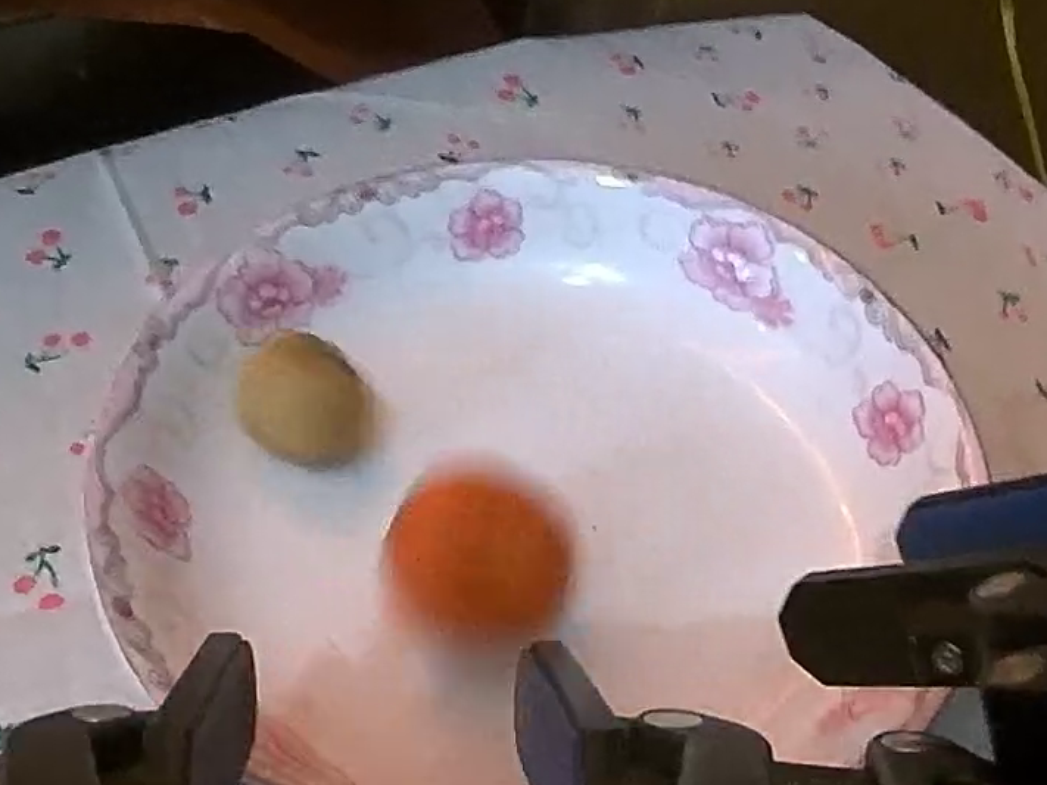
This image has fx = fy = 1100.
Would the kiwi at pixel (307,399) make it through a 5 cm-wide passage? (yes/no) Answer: Yes
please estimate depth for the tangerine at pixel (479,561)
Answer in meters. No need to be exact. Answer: 0.20 m
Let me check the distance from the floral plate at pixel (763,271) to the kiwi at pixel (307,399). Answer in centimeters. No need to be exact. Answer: 12 cm
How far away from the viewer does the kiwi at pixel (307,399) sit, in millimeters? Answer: 235 mm
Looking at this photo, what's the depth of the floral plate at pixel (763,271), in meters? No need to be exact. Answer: 0.26 m
